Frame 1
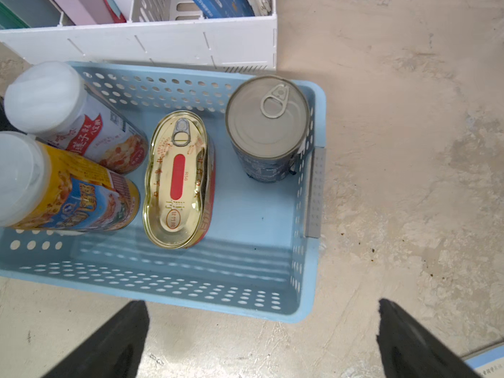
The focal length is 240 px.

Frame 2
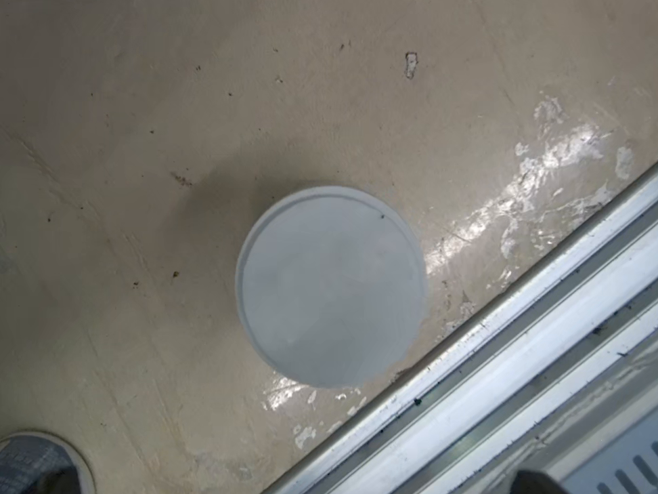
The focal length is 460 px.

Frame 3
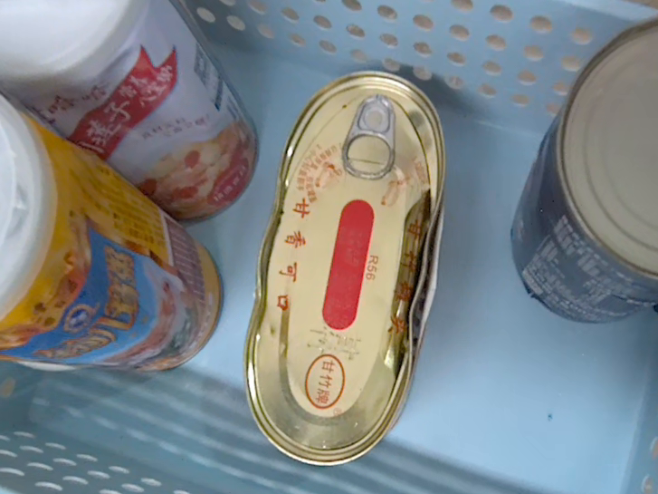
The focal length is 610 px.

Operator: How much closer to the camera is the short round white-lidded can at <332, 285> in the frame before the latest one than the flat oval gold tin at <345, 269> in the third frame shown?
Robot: 0.10 m
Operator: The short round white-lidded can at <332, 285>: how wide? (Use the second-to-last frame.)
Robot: 0.06 m
